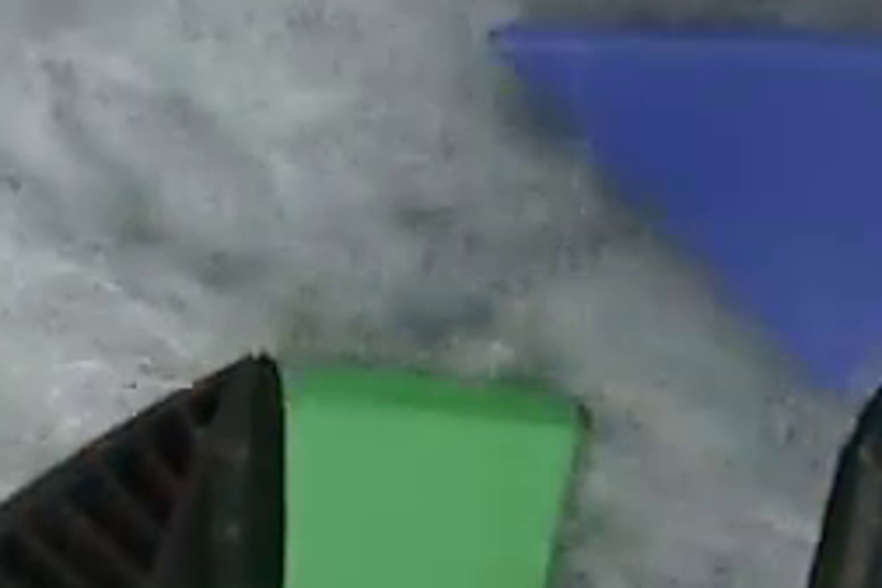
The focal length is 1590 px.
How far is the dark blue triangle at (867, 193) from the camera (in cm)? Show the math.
Physical size ≈ 3.3 cm
Opposite edges: (860, 384), (873, 41)
Size in the image = √((873 - 860)² + (384 - 41)²) = 343 px
Depth = focal length × physical size / size in the image = 1590 × 3.3 / 343 = 15.3 cm
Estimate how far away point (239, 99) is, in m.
0.152
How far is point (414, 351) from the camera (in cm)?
16.1
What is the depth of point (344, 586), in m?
0.162
